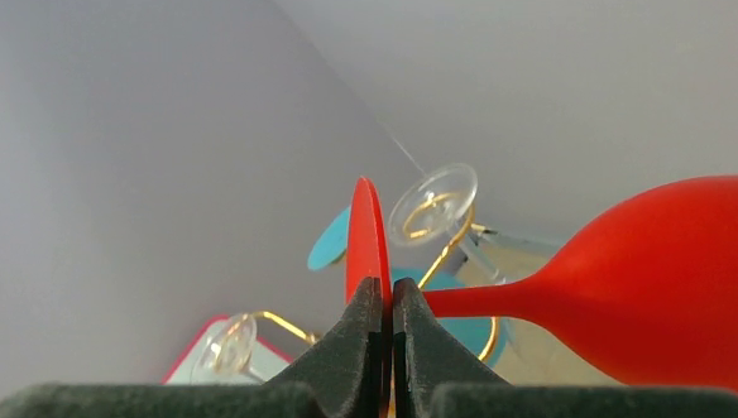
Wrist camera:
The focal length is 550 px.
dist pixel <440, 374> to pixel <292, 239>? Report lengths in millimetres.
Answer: 685 mm
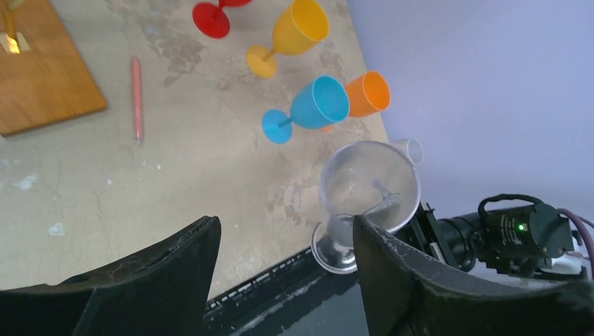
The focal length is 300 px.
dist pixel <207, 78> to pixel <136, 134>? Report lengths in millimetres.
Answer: 169 mm
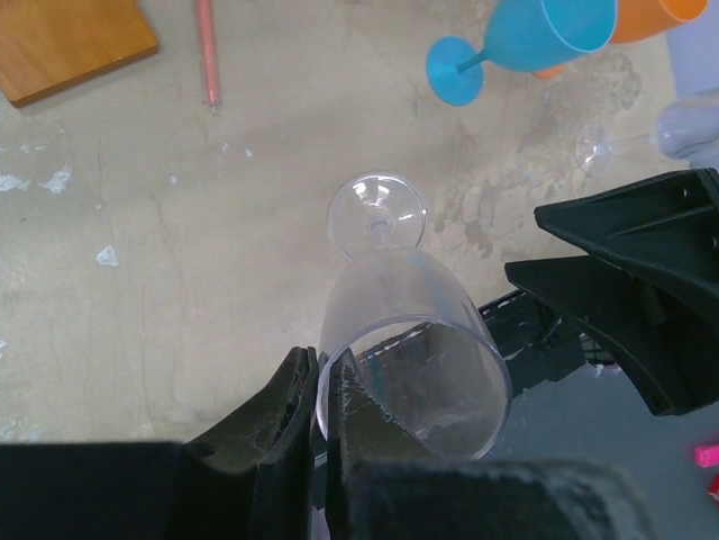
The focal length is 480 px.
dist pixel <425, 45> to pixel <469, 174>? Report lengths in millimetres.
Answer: 146 mm
